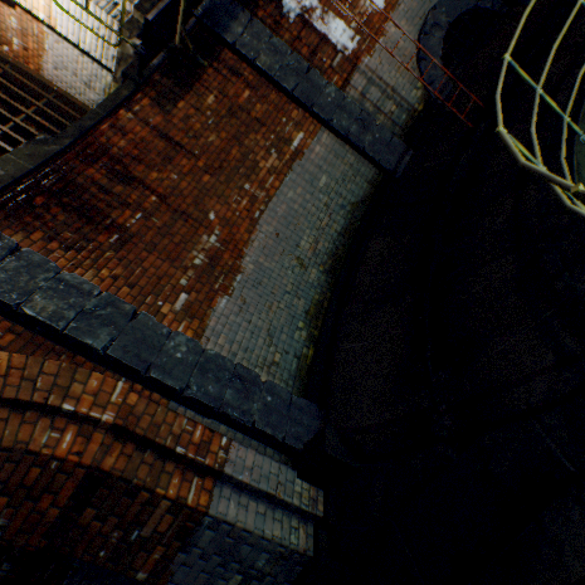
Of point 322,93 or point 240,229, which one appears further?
point 322,93

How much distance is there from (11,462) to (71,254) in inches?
86.8

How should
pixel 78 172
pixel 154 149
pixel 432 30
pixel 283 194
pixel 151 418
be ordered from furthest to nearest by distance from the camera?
pixel 432 30 > pixel 283 194 > pixel 154 149 > pixel 78 172 > pixel 151 418

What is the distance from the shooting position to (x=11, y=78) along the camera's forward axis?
839 cm

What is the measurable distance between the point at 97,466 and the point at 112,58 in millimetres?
6403

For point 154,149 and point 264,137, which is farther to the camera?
point 264,137

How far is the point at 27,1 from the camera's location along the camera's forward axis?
21.6 feet

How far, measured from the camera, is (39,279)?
3870 mm

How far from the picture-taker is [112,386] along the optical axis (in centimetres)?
358

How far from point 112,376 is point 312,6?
7.07 metres

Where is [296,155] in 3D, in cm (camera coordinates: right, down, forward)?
(9, -236, 696)

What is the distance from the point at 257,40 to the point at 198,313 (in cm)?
484

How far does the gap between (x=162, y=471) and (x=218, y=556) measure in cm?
92

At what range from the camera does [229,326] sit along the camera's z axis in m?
5.07

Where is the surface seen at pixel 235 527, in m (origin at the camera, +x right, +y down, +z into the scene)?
(-0.48, 2.03, 3.52)

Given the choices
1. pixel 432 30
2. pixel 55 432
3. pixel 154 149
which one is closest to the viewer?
pixel 55 432

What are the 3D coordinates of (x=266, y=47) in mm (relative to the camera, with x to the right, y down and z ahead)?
(-415, -4104, 6814)

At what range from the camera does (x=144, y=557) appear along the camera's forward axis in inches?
137

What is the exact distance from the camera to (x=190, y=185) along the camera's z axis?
5.92 metres

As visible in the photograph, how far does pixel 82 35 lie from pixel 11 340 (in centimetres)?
553

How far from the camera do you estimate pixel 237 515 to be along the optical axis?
3.56 metres

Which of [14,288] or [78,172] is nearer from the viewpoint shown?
[14,288]

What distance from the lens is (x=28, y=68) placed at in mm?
8429
